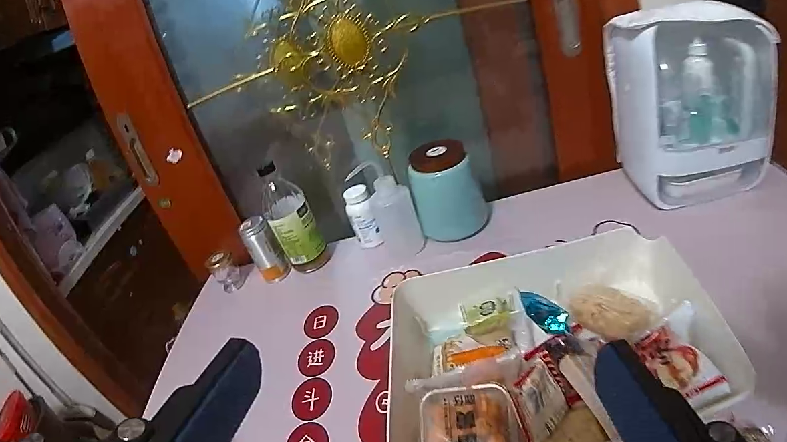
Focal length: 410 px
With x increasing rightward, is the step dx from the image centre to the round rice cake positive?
yes
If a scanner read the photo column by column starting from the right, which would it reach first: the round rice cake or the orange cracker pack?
the round rice cake
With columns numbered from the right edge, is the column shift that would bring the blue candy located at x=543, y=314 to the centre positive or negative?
positive
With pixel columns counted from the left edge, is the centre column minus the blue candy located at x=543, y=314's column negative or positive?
negative
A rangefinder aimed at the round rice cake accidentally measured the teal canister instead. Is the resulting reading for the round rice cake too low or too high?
too high
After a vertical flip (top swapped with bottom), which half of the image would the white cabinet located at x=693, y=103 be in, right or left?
right
